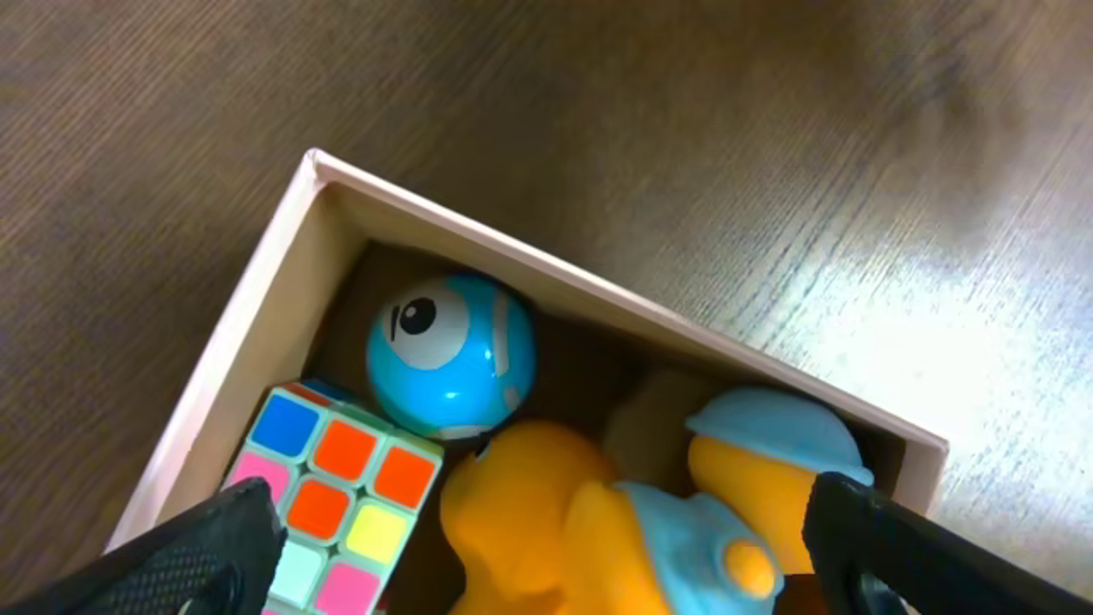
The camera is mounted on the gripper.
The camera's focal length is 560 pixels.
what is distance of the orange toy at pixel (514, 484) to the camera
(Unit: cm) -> 18 centimetres.
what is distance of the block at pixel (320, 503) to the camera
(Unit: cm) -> 17 centimetres.
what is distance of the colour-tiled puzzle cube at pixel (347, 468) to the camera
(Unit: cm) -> 17 centimetres.
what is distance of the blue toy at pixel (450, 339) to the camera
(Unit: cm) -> 17 centimetres.
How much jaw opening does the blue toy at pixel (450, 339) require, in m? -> 0.05 metres.
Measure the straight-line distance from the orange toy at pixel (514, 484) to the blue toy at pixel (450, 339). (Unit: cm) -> 5 centimetres.
